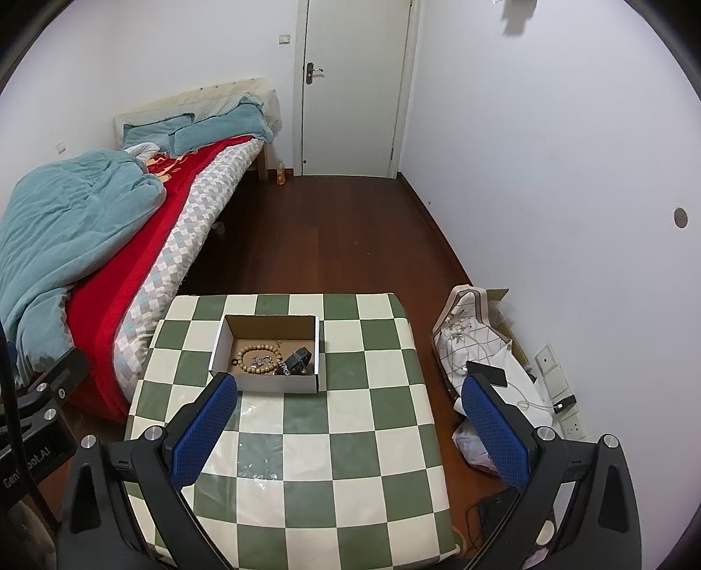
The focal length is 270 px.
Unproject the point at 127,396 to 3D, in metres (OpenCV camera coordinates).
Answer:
(-0.528, 0.235, 0.450)

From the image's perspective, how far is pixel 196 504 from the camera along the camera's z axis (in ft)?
0.929

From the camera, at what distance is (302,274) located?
52.87 inches

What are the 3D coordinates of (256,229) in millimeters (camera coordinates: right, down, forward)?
(-583, -433, 1613)

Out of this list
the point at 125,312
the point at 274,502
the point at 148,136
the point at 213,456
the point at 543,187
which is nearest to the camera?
the point at 274,502

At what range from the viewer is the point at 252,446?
1.233 ft

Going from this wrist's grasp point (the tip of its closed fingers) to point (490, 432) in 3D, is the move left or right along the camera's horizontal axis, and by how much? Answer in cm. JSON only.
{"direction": "right", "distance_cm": 5.1}

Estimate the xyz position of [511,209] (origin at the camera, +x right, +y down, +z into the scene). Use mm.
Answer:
(660, -359, 907)

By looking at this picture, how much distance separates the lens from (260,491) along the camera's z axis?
1.064 feet

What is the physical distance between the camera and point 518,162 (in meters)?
0.810

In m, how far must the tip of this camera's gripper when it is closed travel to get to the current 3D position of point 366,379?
0.376

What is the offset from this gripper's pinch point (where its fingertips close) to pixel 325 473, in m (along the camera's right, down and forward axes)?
(-0.037, 0.238, 0.229)

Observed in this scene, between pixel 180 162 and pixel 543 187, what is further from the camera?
pixel 180 162

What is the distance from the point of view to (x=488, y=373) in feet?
2.533

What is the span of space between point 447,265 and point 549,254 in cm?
78.6

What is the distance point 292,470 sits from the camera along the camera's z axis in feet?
1.171

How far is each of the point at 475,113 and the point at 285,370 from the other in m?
1.415

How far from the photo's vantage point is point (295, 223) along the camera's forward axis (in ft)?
5.533

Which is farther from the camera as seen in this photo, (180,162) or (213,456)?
(180,162)

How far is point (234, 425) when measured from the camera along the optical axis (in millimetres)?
396

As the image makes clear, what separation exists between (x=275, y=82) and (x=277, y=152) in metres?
0.650

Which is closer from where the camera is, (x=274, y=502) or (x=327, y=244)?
(x=274, y=502)

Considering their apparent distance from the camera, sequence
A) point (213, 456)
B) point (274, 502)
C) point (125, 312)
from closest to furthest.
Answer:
point (274, 502) < point (213, 456) < point (125, 312)

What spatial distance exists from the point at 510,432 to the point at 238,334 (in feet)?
1.708

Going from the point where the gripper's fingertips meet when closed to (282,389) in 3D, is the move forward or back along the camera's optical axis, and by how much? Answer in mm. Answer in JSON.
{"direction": "forward", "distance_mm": 308}

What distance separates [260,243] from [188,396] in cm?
122.6

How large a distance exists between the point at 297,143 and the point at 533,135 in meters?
1.896
